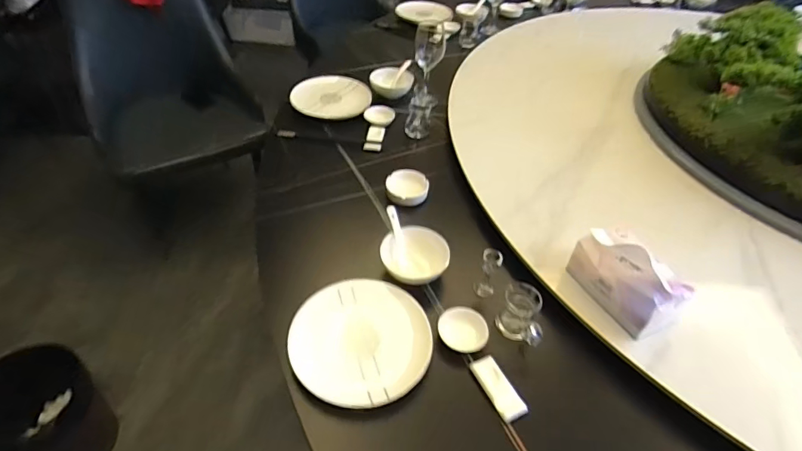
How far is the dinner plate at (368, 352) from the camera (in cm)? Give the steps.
Endpoints: (286, 342), (433, 342)
True size ≈ 21.1 cm
Size in pixels = 433 - 286 = 147 px
Focal length ≈ 450 px
Distance = focal length · true size / size in pixels = 450 · 21.1 / 147 = 64.6 cm
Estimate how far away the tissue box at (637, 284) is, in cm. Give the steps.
Endpoints: (577, 241), (672, 321)
True size ≈ 18.6 cm
Size in pixels = √((672 - 577)² + (321 - 241)²) = 124 px
Distance = focal length · true size / size in pixels = 450 · 18.6 / 124 = 67.5 cm
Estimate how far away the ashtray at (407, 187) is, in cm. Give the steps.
Endpoints: (384, 187), (429, 187)
True size ≈ 9.0 cm
Size in pixels = 429 - 384 = 45 px
Distance = focal length · true size / size in pixels = 450 · 9.0 / 45 = 90.0 cm
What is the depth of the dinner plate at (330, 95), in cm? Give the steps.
Endpoints: (289, 97), (372, 97)
True size ≈ 21.1 cm
Size in pixels = 372 - 289 = 83 px
Distance = focal length · true size / size in pixels = 450 · 21.1 / 83 = 114.4 cm
